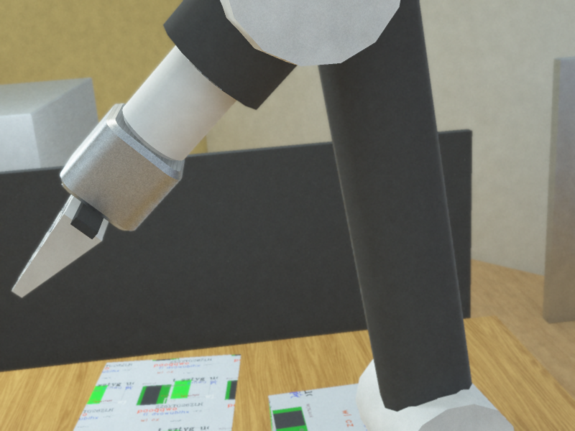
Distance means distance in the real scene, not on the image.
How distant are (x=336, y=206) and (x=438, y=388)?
2.325ft

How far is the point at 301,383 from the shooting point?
974 millimetres

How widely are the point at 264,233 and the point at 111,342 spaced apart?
1.109ft

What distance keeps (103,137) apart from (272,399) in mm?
525

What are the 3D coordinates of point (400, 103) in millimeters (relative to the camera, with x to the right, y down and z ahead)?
(73, -72, 441)

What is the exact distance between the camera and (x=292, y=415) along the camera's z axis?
2.622 ft

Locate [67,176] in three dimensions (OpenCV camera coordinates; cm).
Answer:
(-12.9, -2.3, 40.2)

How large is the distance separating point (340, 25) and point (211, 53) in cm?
7.1

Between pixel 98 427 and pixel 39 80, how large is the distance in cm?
359.6

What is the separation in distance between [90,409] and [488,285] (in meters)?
2.691

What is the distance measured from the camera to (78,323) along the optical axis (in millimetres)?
1213

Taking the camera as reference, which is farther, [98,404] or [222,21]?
[98,404]

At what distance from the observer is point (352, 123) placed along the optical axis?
1.481ft

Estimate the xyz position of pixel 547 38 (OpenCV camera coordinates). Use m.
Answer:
(1.165, -0.794, 3.081)

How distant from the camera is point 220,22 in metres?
0.365

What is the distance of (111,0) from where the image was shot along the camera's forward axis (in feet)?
14.269

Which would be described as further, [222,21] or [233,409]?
[233,409]

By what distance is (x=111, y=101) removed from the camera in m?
4.466

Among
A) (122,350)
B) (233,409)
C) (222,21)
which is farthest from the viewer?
(122,350)

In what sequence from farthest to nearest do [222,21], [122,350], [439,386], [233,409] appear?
[122,350] > [233,409] > [439,386] > [222,21]

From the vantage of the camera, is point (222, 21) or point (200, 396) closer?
point (222, 21)

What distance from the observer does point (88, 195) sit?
0.404 meters

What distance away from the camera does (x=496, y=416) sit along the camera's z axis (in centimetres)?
50.9
